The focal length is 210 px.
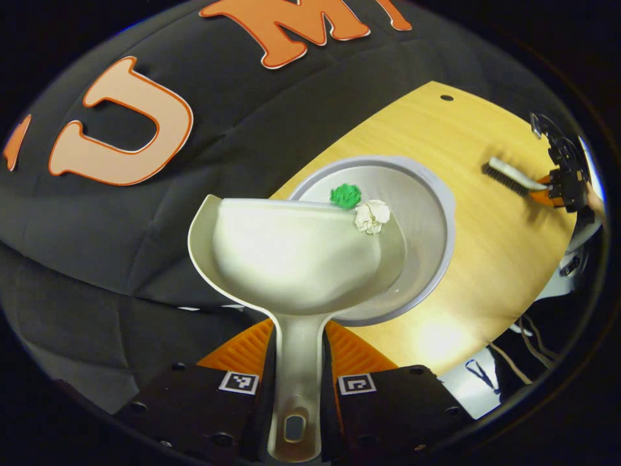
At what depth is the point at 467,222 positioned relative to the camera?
34.4 centimetres

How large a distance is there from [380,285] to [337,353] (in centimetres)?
7.1

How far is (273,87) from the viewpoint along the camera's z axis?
0.925 feet

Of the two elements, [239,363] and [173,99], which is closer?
[239,363]

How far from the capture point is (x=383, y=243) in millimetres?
171

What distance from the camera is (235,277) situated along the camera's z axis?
153 millimetres

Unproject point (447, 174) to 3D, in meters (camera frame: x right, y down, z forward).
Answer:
(0.330, -0.158, 0.396)

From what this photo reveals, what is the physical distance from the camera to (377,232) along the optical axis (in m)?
0.179

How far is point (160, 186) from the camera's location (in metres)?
0.281

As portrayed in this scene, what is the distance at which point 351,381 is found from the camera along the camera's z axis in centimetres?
6.2

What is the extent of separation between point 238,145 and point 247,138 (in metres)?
0.023

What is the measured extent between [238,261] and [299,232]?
0.193 ft

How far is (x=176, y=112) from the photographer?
19.5 cm

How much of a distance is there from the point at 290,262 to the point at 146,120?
28.2cm

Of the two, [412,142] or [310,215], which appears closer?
[310,215]

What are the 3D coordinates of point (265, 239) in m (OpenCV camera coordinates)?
(-0.038, 0.006, 0.171)

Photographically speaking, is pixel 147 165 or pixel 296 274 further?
pixel 147 165

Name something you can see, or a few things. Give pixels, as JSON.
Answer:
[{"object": "desktop", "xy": [496, 246]}]
